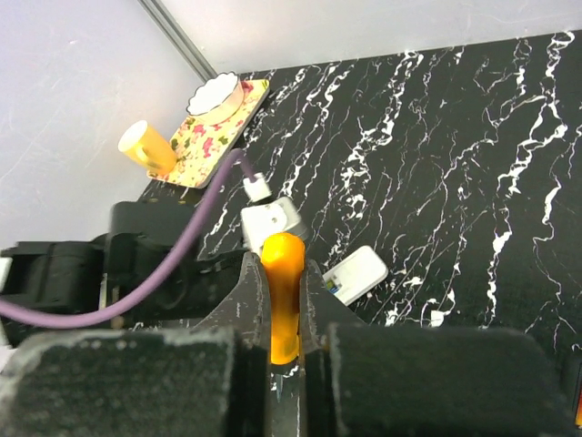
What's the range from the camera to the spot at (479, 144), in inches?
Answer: 18.2 inches.
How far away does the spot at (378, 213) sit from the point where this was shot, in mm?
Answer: The camera is 479 millimetres from the spot at (378, 213).
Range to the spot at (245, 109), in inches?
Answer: Maybe 30.5 inches.
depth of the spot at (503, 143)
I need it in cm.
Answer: Its depth is about 44.6 centimetres.
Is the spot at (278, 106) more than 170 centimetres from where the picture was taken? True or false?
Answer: false
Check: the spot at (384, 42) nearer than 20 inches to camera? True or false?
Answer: false
